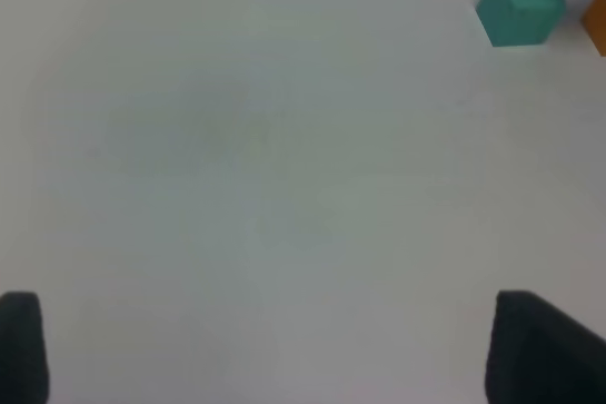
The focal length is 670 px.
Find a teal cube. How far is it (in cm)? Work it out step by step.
Location: (520, 8)
Opposite edges: (477, 7), (565, 7)
Apparent span = 565 - 477 = 88 px
Actual span ≈ 6.1 cm
Distance = focal length × actual span / apparent span = 670 × 6.1 / 88 = 46.4 cm
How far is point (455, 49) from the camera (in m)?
0.49
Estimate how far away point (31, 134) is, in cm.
40.7
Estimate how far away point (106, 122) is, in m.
0.42
